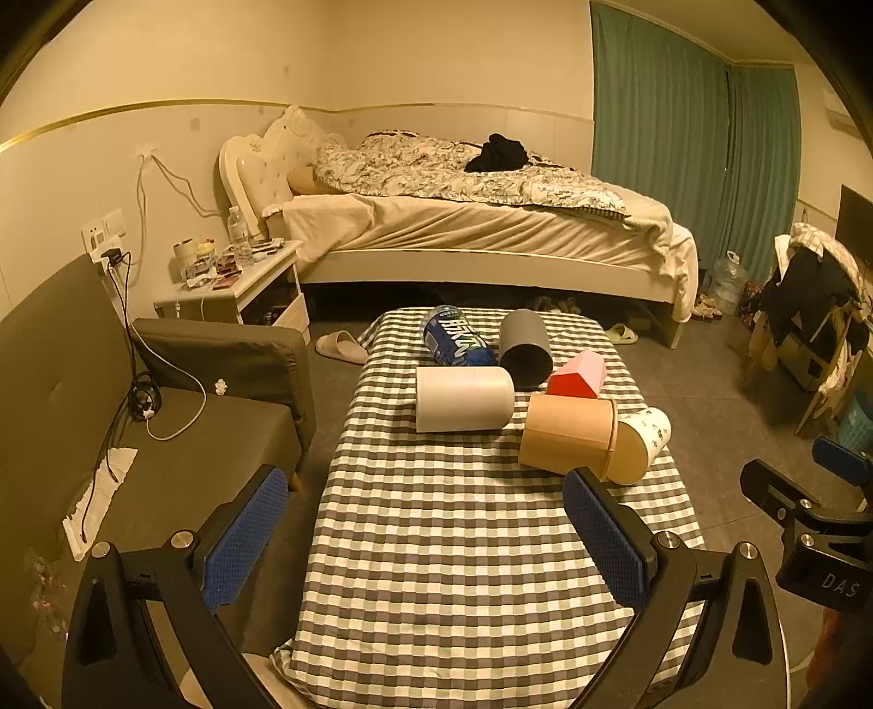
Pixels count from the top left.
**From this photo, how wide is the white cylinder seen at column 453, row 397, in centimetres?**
approximately 6.6cm

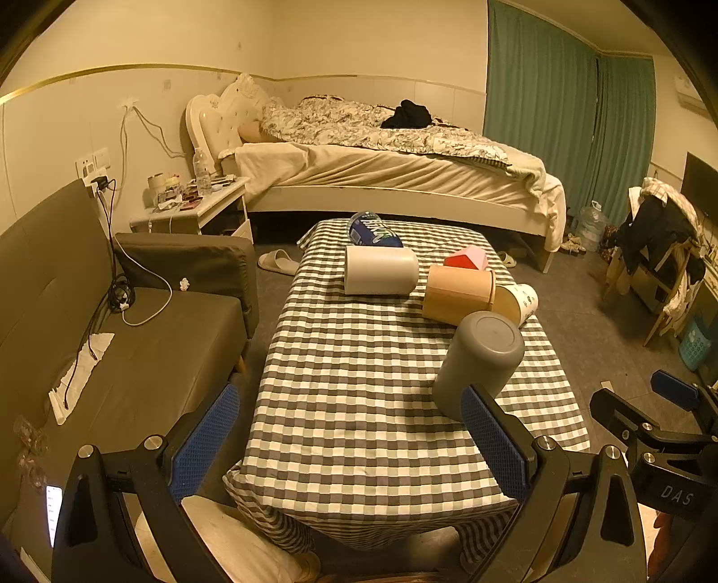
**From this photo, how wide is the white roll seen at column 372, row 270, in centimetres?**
approximately 6.8cm

